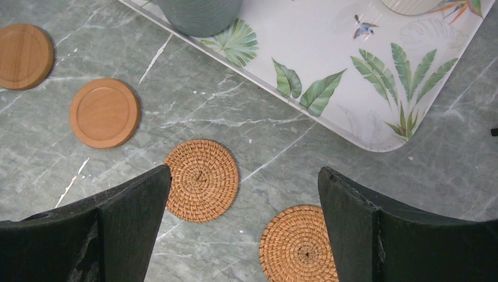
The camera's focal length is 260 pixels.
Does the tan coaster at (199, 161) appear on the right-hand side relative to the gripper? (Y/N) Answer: N
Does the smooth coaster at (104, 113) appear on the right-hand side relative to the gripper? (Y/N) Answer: N
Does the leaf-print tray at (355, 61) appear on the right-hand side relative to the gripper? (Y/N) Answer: Y
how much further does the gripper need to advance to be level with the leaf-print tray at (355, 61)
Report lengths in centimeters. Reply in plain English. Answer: To be level with the leaf-print tray at (355, 61), the gripper must still advance 18.9 cm.
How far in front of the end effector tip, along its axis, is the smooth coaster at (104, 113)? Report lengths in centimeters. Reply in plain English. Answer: The fingertips would draw even with the smooth coaster at (104, 113) after a forward move of 14.9 cm.
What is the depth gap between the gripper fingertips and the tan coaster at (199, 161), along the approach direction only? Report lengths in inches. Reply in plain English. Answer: The axial distance from the jaws to the tan coaster at (199, 161) is 3.8 in.
